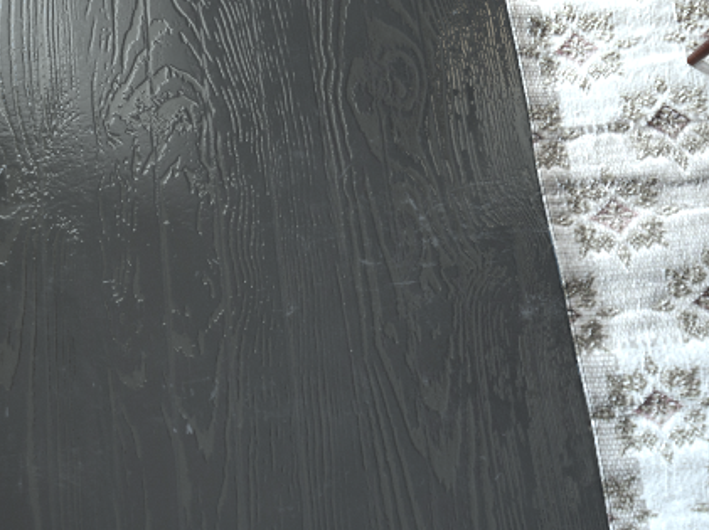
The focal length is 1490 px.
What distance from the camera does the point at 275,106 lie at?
80.3 inches

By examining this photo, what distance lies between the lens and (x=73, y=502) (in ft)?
5.85

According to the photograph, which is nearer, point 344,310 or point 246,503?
point 246,503

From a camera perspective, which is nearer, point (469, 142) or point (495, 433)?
point (495, 433)

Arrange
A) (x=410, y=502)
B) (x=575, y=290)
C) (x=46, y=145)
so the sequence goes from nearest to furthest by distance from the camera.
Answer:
(x=410, y=502)
(x=575, y=290)
(x=46, y=145)

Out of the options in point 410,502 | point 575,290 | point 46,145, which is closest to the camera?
point 410,502

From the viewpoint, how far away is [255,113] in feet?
6.67

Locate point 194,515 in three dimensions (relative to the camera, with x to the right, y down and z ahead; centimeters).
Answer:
(-19, 30, 177)

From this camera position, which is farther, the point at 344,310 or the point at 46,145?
the point at 46,145

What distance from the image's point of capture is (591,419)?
1.81 metres

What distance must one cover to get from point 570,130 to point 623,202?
129 millimetres

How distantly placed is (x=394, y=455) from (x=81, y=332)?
431 mm

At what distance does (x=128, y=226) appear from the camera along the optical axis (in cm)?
196

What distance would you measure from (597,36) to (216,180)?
556 millimetres

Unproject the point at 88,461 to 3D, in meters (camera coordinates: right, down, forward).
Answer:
(-0.33, 0.24, 1.81)

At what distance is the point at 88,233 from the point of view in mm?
1955

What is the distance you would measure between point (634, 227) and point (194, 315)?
57cm

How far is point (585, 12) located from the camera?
82.2 inches

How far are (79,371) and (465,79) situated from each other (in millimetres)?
653

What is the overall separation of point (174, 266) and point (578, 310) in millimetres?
517

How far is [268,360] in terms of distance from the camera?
6.11ft

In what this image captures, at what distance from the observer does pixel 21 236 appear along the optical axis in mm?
1955

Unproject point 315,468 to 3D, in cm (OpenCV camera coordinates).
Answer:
(-5, 25, 180)
